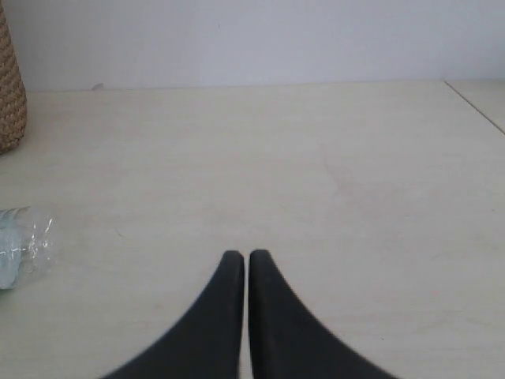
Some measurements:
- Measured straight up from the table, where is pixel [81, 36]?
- It's 3.5 in up.
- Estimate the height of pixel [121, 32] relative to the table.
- Its height is 3.7 in.
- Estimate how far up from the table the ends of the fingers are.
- I'd estimate 6.4 in.
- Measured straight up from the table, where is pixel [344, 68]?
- Its height is 1.1 in.
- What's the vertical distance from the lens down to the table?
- It's 10.1 in up.
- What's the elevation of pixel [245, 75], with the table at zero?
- Its height is 0.8 in.
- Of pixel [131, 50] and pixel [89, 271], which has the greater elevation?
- Pixel [131, 50] is higher.
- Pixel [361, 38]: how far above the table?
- It's 3.0 in up.
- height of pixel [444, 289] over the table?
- Its height is 0.0 in.
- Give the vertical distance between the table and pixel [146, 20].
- It's 4.4 in up.
